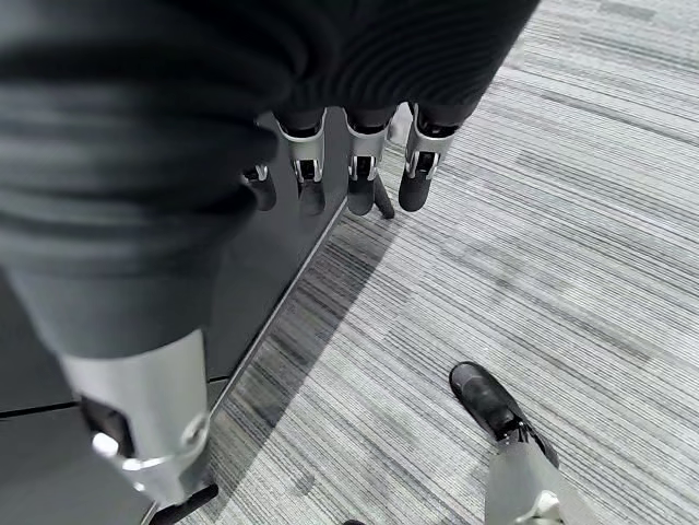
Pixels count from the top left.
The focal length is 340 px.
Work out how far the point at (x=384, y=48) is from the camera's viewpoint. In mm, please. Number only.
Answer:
68
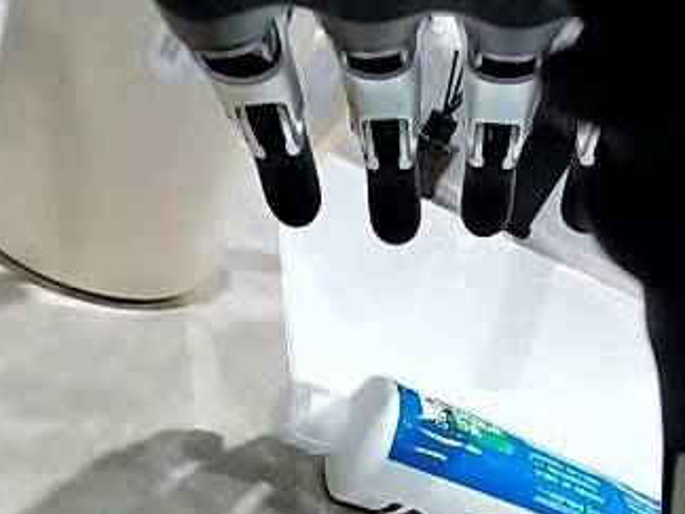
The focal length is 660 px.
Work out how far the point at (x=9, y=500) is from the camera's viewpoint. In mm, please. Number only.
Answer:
164
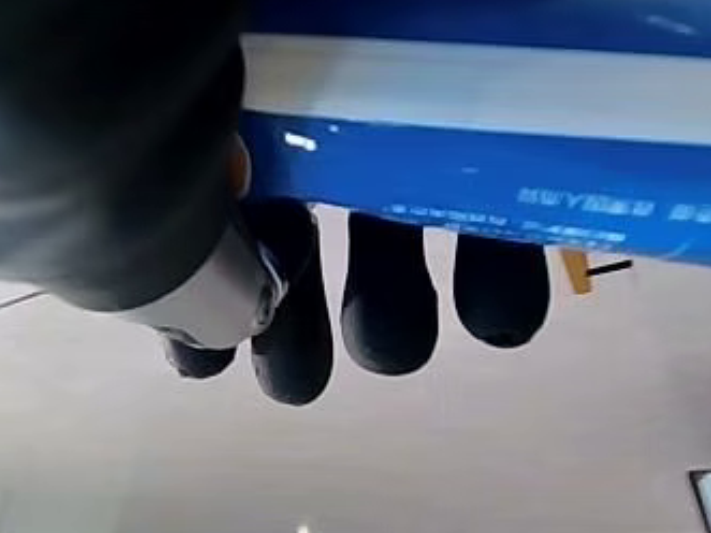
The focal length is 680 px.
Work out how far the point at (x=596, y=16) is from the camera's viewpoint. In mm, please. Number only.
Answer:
69
